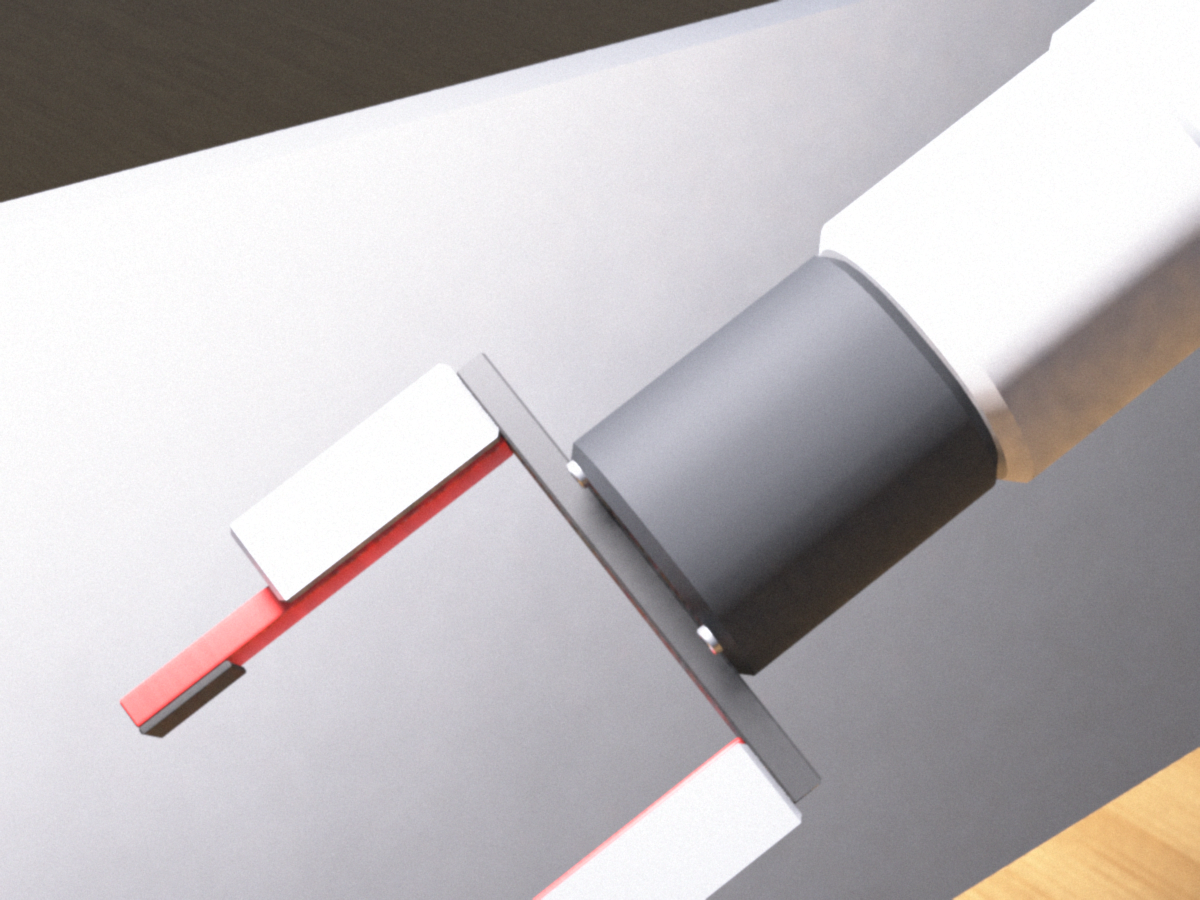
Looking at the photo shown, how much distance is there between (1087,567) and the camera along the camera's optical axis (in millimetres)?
1019

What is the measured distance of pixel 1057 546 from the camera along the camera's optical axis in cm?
99.5

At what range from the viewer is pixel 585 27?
166.89 inches

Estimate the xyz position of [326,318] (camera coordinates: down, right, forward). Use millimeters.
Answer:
(-42, -87, 673)

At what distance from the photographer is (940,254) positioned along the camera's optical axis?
0.334m

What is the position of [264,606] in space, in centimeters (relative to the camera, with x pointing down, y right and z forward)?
(2.6, -5.6, 35.2)

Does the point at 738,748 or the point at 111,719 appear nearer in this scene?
the point at 738,748

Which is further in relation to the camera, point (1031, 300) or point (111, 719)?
point (111, 719)

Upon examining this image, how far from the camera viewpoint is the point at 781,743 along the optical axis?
33.7 centimetres

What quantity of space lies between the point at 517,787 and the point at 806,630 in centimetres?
48.2

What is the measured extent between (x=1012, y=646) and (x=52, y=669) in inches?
19.86

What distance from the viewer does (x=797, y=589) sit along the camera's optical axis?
1.103 feet

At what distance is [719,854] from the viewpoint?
1.100 ft

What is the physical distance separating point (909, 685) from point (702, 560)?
2.119ft

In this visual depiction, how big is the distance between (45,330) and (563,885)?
332 mm

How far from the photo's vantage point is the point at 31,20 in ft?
14.213

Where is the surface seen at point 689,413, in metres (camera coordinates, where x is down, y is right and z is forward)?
(-0.006, 0.014, 0.338)

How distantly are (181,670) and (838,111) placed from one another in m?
0.495

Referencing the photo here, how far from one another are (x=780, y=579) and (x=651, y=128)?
420mm

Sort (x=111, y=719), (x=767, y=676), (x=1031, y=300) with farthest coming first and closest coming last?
(x=767, y=676), (x=111, y=719), (x=1031, y=300)

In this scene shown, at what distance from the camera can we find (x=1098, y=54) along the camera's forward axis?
34.7cm

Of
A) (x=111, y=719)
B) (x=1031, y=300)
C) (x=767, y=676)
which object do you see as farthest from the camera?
(x=767, y=676)

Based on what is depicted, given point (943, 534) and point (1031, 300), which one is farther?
point (943, 534)
